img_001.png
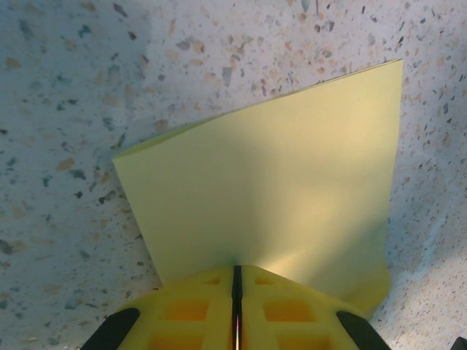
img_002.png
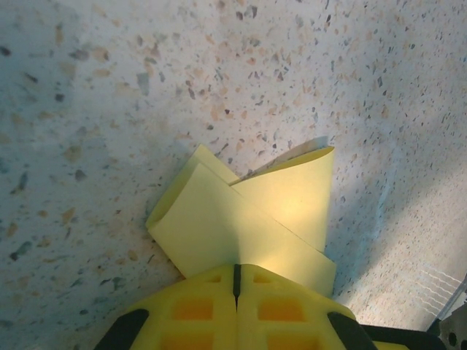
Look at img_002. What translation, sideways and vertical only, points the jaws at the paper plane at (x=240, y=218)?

1 millimeter right and 22 millimeters up in the end effector's frame.

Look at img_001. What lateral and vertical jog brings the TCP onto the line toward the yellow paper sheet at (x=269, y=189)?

Shift 10 millimeters right and 29 millimeters up.

